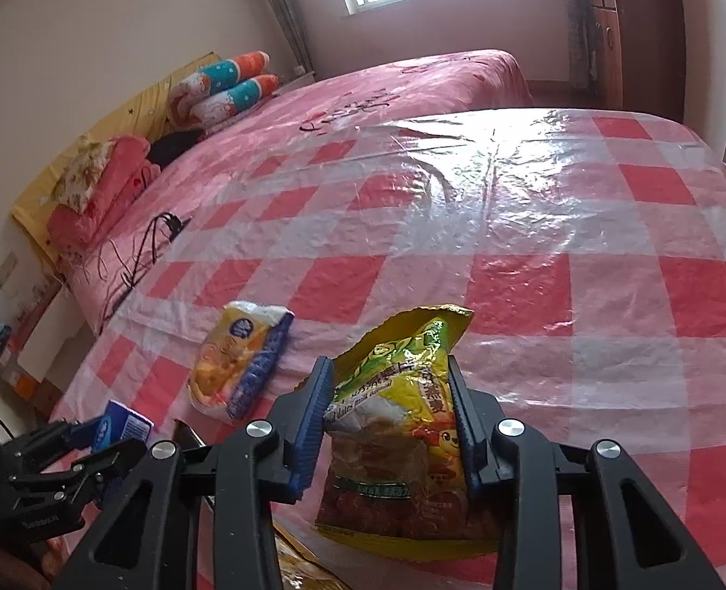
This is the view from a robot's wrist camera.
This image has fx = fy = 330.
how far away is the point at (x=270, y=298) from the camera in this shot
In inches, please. 9.1 inches.
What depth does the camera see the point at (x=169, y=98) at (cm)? 164.7 centimetres.
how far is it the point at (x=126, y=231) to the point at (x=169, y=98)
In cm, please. 125.3 centimetres.
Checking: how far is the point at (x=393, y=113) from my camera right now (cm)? 68.6 centimetres.
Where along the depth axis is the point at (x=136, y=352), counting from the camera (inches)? 10.1 inches.
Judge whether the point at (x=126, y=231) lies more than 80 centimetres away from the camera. Yes.
